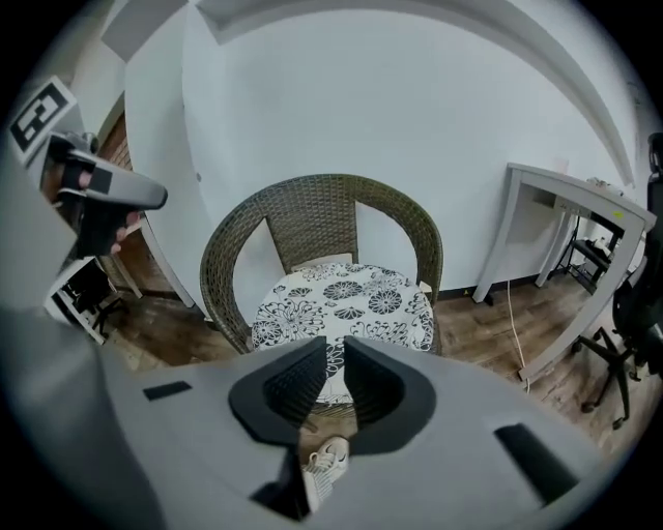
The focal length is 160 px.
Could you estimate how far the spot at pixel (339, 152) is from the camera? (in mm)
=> 457
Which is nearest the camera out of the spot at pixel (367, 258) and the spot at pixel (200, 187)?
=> spot at pixel (200, 187)
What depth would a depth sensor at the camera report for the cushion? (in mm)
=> 407
